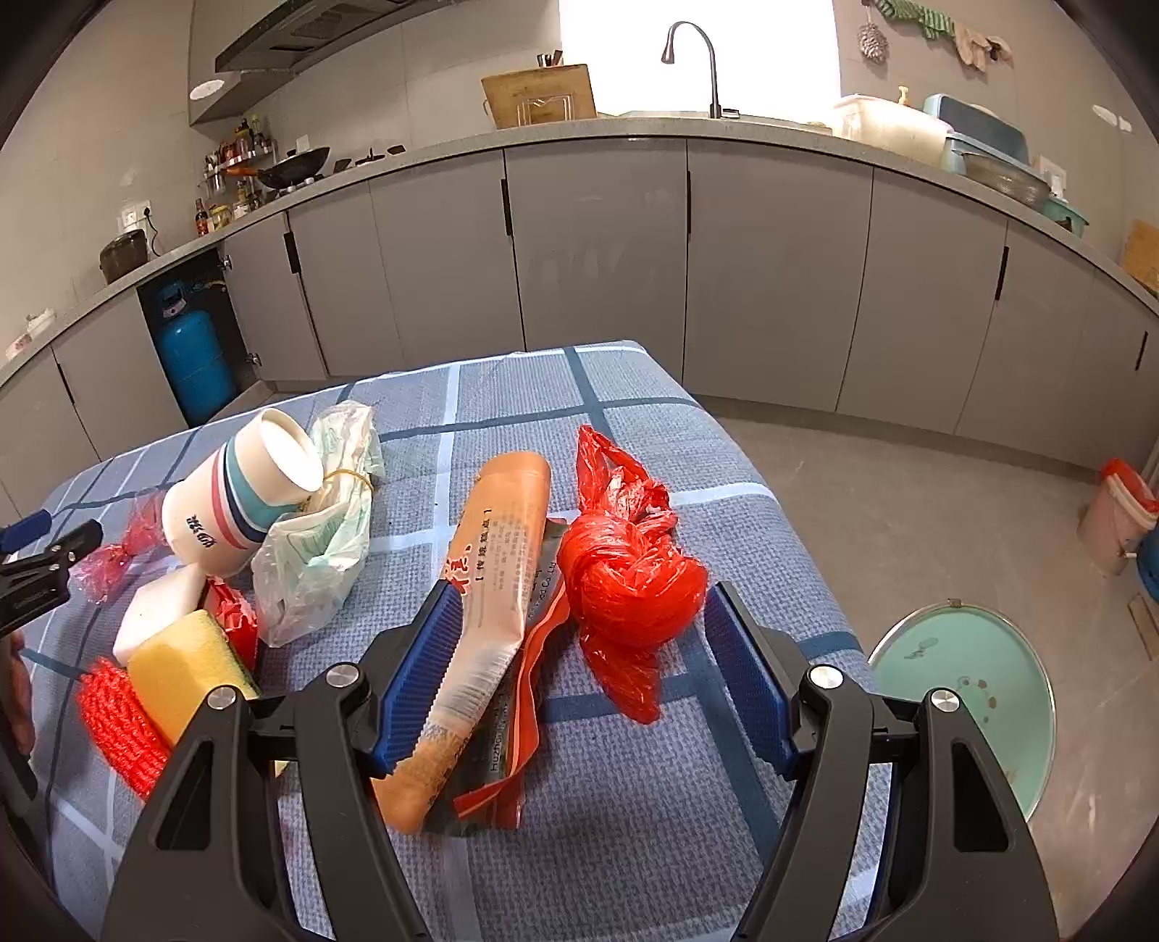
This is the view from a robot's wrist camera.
The estimated width of the knotted red plastic bag near 630,580 is 0.045 meters.
The camera sees the crumpled pale plastic bag near 318,536 at a depth of 0.187 meters.
The striped paper cup lies at roughly 0.171 meters from the camera.
Seen from the camera, the orange snack packet lies at a depth of 0.164 meters.
